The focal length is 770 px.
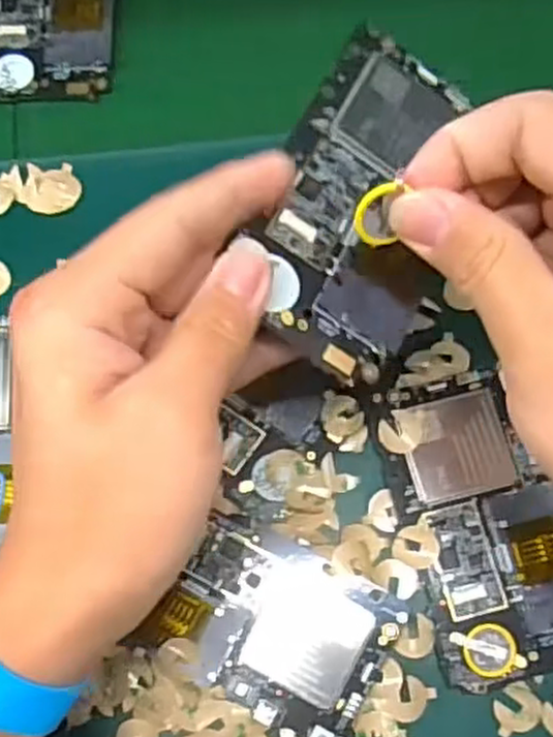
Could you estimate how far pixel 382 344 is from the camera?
264 millimetres

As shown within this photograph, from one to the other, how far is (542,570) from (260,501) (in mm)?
115

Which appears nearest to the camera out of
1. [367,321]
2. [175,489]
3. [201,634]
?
[175,489]

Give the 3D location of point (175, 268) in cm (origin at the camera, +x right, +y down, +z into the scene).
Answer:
(-3.1, -2.9, 23.9)

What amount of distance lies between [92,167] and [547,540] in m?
0.260

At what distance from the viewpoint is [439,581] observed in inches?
11.73

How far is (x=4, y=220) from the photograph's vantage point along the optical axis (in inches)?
14.23

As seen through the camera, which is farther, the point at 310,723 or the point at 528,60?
the point at 528,60

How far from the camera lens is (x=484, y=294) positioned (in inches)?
8.82

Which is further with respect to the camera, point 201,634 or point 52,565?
point 201,634

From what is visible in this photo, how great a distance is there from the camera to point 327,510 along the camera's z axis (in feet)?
1.024

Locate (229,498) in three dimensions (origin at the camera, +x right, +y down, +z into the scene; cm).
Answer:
(-1.9, 5.4, 31.2)

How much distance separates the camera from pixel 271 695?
0.285 metres

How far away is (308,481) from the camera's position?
1.032 feet

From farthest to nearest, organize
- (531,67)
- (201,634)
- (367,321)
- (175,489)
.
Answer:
1. (531,67)
2. (201,634)
3. (367,321)
4. (175,489)

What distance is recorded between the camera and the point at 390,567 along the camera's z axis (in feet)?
0.999

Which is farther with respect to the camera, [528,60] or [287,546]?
[528,60]

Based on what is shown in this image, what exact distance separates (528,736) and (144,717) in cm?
15.0

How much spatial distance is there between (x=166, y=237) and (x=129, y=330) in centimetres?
2.9

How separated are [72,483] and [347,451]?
0.144m

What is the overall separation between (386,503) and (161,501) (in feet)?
0.434

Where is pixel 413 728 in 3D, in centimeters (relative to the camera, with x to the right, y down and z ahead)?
(5.4, 13.9, 28.3)

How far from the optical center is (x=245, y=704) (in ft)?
0.935
